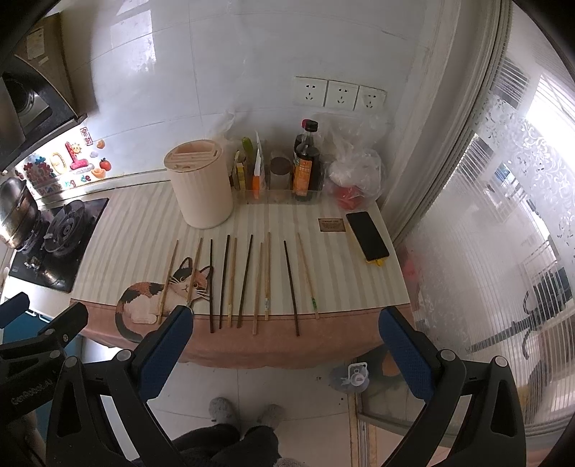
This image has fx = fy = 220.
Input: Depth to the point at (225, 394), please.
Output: 91.2 cm.
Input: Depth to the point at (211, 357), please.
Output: 44.1 cm.
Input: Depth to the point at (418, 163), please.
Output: 51.8 cm.
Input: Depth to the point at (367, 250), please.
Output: 54.4 cm.
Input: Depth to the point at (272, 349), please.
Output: 42.4 cm.
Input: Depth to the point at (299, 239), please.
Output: 57.7 cm.
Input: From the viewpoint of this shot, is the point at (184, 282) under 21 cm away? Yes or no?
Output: No.
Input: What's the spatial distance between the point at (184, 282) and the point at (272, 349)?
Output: 25.8 cm.
